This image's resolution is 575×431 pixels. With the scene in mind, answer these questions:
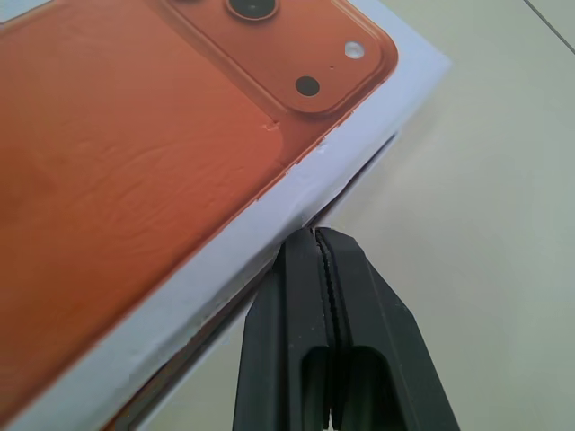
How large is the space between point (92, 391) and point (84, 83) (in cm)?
7.1

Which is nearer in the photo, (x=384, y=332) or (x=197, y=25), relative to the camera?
(x=384, y=332)

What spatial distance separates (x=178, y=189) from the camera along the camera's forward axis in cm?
8.2

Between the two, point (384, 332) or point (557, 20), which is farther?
point (557, 20)

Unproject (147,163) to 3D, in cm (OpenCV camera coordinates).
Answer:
(-3.2, -1.2, 8.3)

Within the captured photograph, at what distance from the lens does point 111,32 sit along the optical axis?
9.4cm

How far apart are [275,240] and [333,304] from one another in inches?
0.90

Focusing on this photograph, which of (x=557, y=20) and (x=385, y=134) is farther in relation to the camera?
(x=557, y=20)

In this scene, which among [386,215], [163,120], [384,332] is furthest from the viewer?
[386,215]

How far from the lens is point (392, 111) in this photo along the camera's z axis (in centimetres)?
9.8

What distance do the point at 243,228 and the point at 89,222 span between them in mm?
34

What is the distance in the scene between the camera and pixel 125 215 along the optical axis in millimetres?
78

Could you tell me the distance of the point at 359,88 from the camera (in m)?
0.098

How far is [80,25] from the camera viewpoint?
9.3 centimetres

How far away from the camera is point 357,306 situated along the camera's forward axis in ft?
0.207

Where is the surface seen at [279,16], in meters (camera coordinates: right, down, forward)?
(-0.001, -0.058, 0.103)

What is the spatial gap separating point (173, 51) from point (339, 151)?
0.170 ft

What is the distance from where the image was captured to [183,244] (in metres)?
0.077

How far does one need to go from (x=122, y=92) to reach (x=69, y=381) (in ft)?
0.217

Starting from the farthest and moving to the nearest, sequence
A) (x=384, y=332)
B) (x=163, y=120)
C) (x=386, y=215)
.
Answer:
1. (x=386, y=215)
2. (x=163, y=120)
3. (x=384, y=332)

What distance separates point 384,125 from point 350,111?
10mm

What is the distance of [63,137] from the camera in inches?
3.24

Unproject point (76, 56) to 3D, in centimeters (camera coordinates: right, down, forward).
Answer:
(-5.3, -4.1, 9.0)
